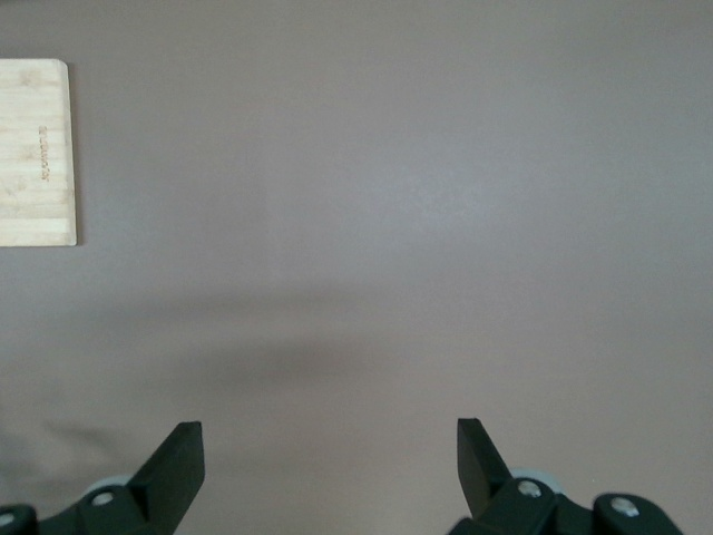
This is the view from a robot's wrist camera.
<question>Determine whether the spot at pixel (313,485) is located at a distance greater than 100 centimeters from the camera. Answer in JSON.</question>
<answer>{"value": false}</answer>
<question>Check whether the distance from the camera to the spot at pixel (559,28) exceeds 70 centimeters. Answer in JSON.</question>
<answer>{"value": false}</answer>
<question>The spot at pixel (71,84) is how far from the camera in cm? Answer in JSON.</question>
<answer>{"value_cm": 56}</answer>
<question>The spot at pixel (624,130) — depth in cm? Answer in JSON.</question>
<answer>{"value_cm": 56}</answer>
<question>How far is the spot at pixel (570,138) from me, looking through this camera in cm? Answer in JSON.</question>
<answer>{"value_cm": 56}</answer>
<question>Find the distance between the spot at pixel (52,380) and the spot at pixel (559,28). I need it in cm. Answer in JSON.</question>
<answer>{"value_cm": 83}</answer>
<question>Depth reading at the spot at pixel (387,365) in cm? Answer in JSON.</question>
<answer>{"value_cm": 59}</answer>
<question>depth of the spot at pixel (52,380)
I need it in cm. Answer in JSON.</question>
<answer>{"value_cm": 59}</answer>
